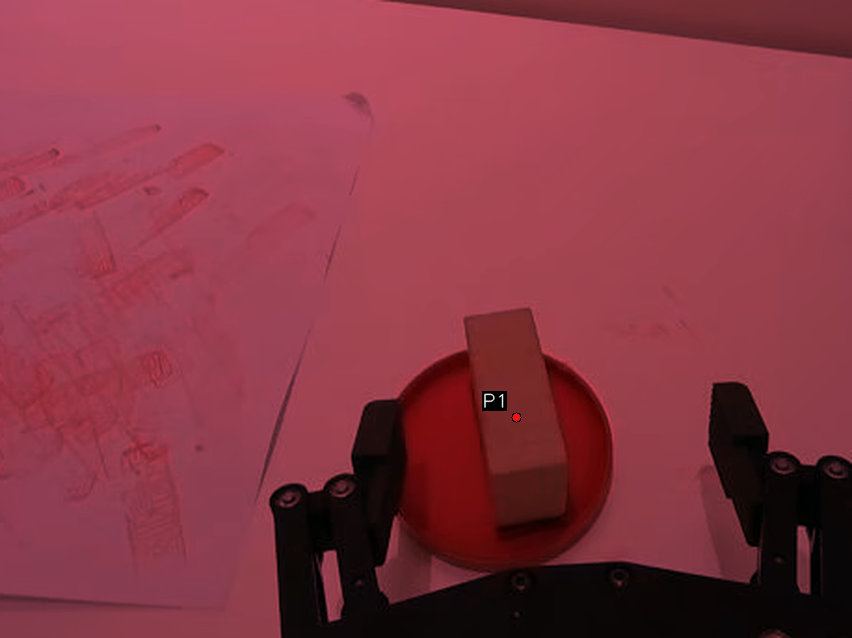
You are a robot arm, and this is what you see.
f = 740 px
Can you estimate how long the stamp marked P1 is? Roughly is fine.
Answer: It's 2 inches long.
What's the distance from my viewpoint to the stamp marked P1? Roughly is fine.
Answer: Looks like 7 inches.
